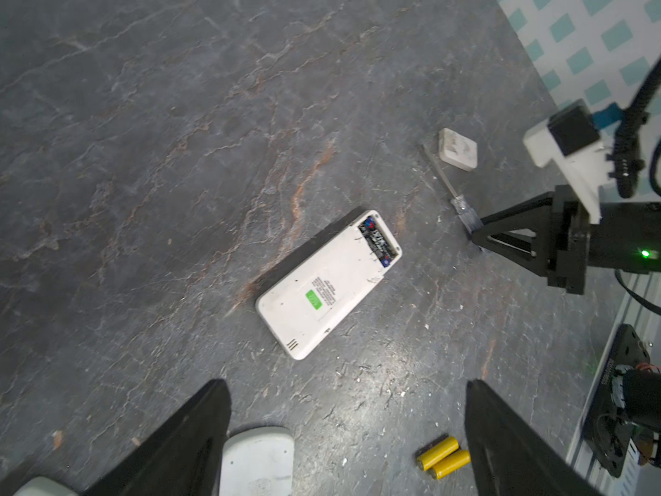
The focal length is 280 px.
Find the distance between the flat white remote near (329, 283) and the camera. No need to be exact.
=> about 233 mm
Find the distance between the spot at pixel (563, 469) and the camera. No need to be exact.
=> about 60 mm
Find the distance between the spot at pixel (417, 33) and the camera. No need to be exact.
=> about 355 mm
